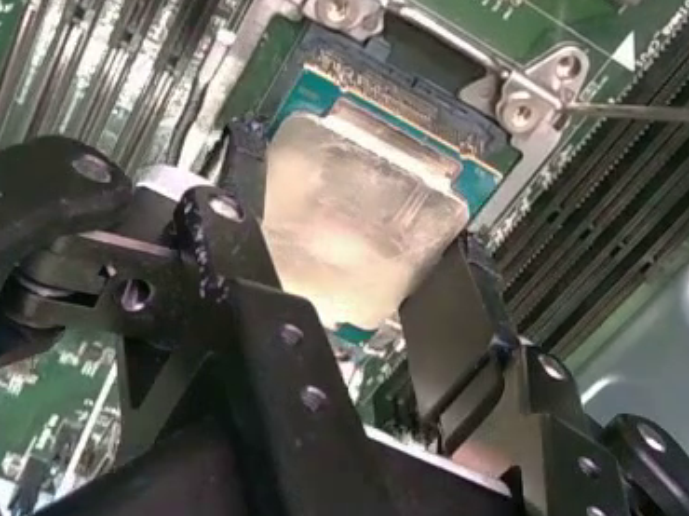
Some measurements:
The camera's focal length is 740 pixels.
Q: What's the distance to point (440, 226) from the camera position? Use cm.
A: About 14.9 cm from the camera.
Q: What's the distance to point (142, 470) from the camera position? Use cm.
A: About 6.9 cm from the camera.
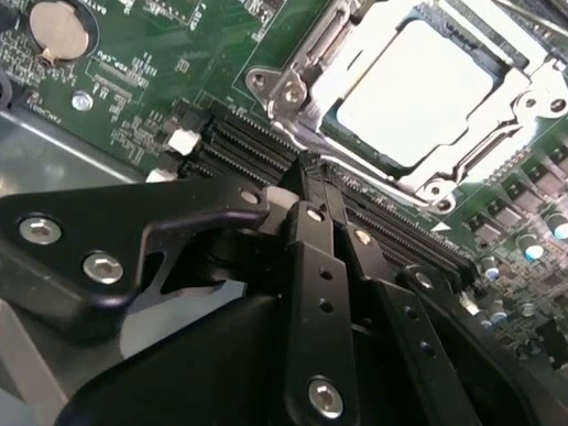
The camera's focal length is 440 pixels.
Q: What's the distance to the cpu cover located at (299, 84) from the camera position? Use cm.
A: About 15.2 cm from the camera.
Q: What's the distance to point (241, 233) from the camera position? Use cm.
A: About 10.7 cm from the camera.
